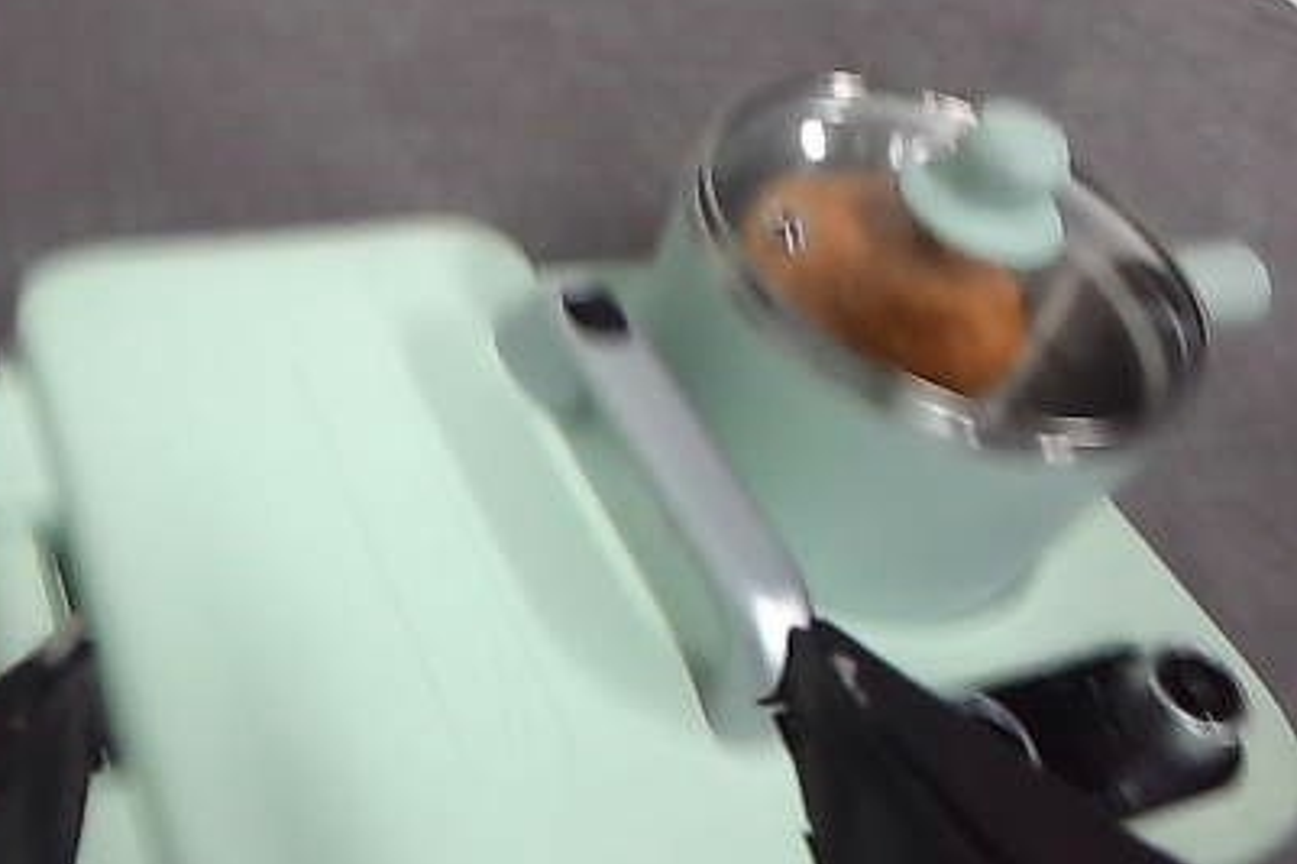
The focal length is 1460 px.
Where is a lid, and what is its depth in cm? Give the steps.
Location: (920, 237)
Edges: (726, 116), (1181, 389)
Apparent span = √((1181 − 726)² + (389 − 116)²) = 531 px
True span ≈ 15.4 cm
Depth = focal length × true span ÷ apparent span = 1460 × 15.4 ÷ 531 = 42.3 cm
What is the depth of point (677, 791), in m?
0.344
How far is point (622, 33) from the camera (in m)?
0.770
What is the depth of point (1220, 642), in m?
0.466
